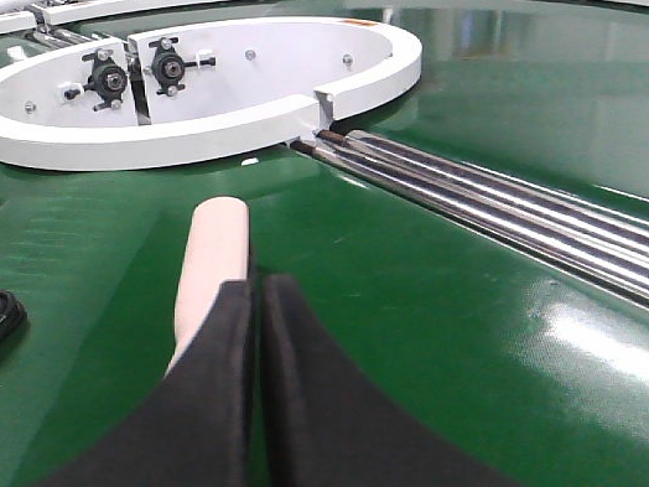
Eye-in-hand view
whats the distance to the green conveyor from the gripper fingers
a. 1.4 inches
b. 10.7 inches
c. 5.4 inches
d. 2.8 inches
b
